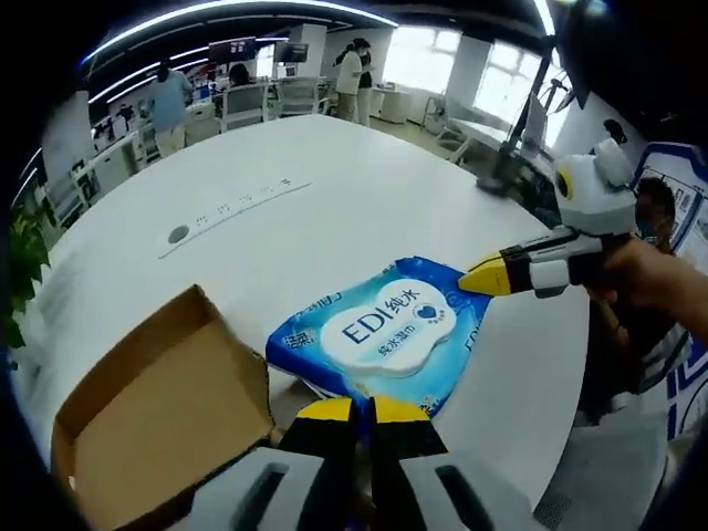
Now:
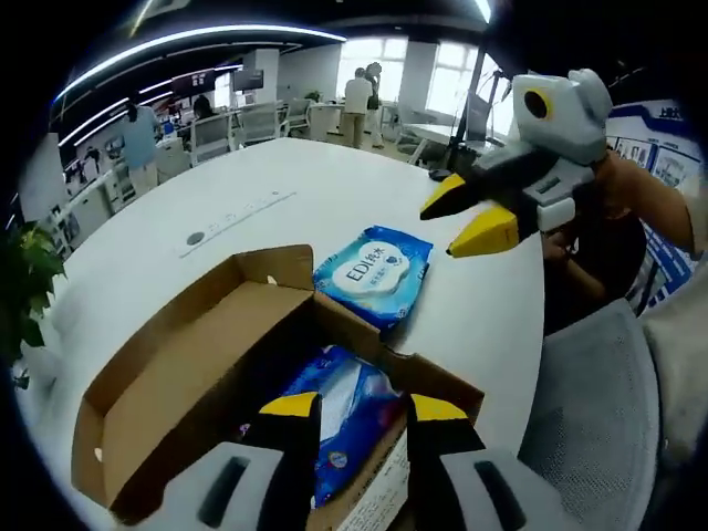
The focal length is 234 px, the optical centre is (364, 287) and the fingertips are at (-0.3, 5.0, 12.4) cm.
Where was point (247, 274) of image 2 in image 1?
[211, 314]
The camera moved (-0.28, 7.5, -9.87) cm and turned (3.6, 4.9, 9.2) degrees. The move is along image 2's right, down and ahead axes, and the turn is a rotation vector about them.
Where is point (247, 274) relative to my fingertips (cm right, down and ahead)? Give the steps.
Same point in image 1: (211, 314)
Lens distortion: too large to triangulate
Estimated depth ≈ 26.4 cm
Right of the camera ≈ -14.6 cm
Down from the camera ≈ -1.6 cm
Offset = (right, down, depth) − fingertips = (-14.6, -1.6, 26.4) − (-0.3, 5.0, 12.4) = (-14.3, -6.6, 14.0) cm
Between the fingers? no
